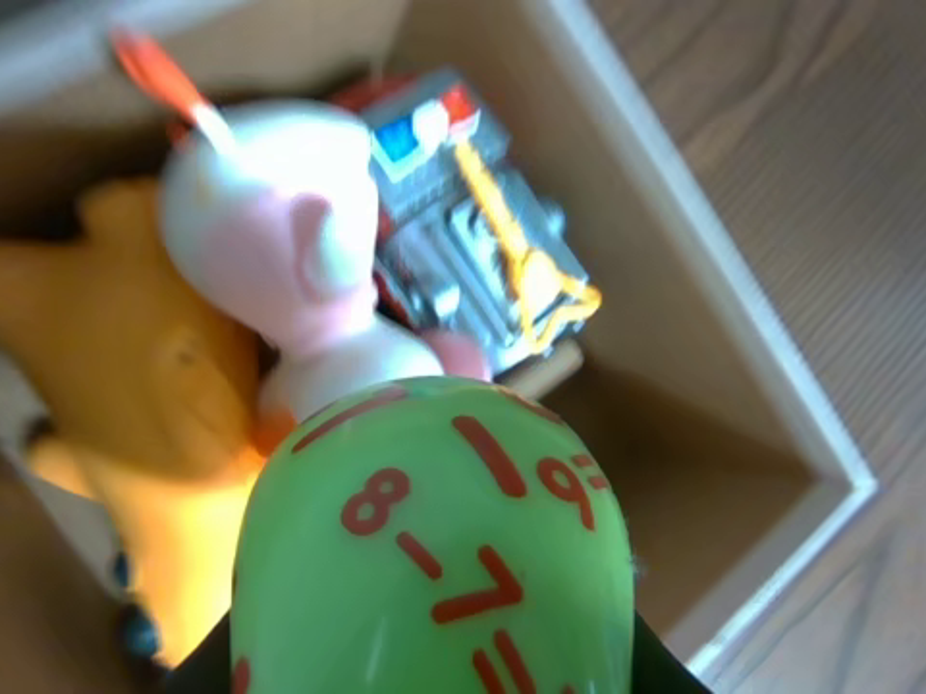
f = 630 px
Prompt: With the camera turning rightward, would whatever is at the centre of the current view leave the shot later or earlier than the pink-and-white toy at x=269, y=205?
Response: later

Prompt: To drag a cursor across this photo from the green ball to the orange toy at x=132, y=355, which way would you move the mouse, right or left?
Response: left

Prompt: In a top-to-bottom list of what's in the photo, would the green ball be placed ahead of the pink-and-white toy at x=269, y=205?
Response: no

Prompt: If you stuck a marker halfway between the green ball and the pink-and-white toy at x=269, y=205, which side of the marker would the pink-and-white toy at x=269, y=205 be on, right or left?
Response: left

Prompt: If a portrait-mode effect kept the foreground crisp and blurred the background, which of the green ball or the orange toy at x=132, y=355 would end up blurrier?
Response: the orange toy

Prompt: If the gripper is at the image centre, which way, left or right, must it move in the image to get away from the orange toy at x=132, y=355?
Response: right

